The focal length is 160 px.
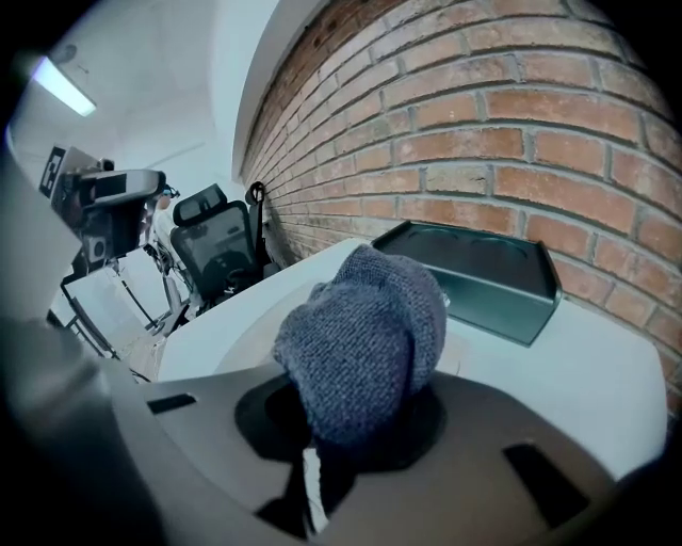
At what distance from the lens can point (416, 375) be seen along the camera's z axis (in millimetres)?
62

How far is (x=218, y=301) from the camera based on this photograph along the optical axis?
80.2 cm

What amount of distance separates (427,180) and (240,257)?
100.5 centimetres

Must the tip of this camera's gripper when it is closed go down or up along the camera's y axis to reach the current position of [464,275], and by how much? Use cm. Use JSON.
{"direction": "up", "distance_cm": 5.1}

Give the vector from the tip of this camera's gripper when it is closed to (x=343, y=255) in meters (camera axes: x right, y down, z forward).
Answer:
(0.006, -0.101, 0.325)

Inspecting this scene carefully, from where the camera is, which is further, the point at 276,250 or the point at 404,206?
the point at 276,250

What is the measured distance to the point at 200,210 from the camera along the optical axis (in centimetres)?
75.9

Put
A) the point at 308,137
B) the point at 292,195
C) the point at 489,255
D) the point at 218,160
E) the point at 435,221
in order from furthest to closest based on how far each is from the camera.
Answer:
the point at 218,160 > the point at 292,195 > the point at 308,137 > the point at 435,221 > the point at 489,255

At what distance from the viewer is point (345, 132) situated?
0.340 m

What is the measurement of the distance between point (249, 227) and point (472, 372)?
1111 millimetres

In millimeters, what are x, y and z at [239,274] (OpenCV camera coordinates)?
(-627, 7, 869)

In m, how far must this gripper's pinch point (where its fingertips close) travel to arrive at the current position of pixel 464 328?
0.171

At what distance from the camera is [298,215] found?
83.5cm

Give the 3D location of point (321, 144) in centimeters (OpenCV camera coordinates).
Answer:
(-7.2, -41.0, 43.0)

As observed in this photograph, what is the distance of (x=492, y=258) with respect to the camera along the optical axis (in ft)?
0.531

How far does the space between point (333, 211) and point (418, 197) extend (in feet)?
1.099

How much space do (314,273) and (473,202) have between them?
0.351 m

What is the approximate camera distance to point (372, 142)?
0.993ft

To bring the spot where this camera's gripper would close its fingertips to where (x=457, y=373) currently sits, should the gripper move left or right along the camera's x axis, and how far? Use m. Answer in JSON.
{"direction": "right", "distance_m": 0.127}

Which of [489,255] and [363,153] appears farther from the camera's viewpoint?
[363,153]

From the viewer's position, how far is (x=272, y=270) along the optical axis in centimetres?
74.6

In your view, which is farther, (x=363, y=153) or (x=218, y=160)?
(x=218, y=160)

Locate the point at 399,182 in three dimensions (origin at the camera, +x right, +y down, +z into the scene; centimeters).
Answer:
(11.9, -19.4, 31.0)

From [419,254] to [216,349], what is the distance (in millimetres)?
362

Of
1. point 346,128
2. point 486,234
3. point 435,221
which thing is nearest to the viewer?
point 486,234

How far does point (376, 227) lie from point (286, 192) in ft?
2.192

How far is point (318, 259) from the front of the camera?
1.447ft
